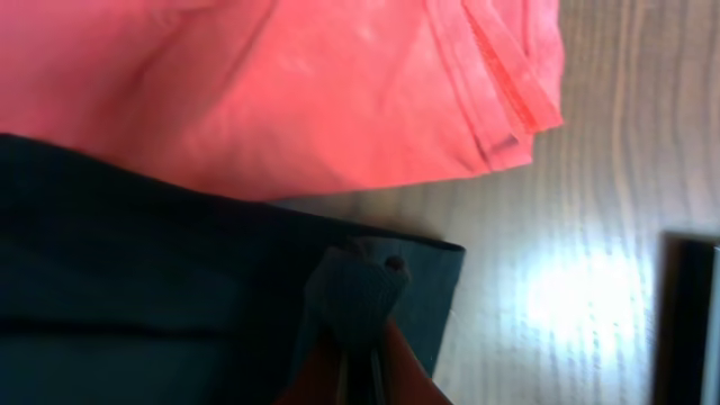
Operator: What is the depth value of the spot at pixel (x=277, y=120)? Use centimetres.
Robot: Approx. 20.0 cm
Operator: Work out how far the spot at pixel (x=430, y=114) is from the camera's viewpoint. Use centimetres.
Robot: Approx. 19.3 cm
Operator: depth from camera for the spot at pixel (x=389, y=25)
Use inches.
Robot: Approx. 7.6 in
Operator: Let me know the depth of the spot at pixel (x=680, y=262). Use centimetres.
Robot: Approx. 18.7 cm
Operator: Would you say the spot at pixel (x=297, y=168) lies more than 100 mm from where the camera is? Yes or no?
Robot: Yes
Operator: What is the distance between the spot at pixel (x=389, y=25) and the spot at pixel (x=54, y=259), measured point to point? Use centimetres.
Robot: Approx. 22.9 cm
